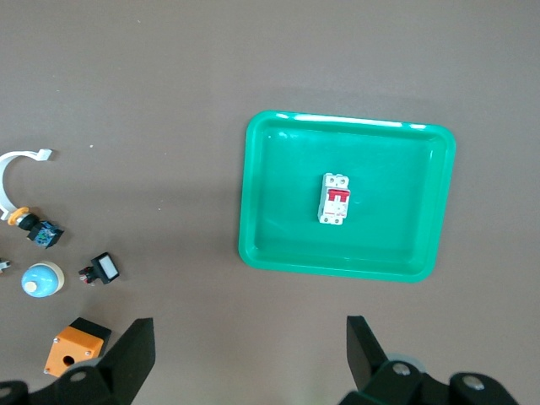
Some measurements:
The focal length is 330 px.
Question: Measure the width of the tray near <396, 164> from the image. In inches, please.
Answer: around 13.1 in

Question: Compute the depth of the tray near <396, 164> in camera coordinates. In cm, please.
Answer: around 54.5 cm

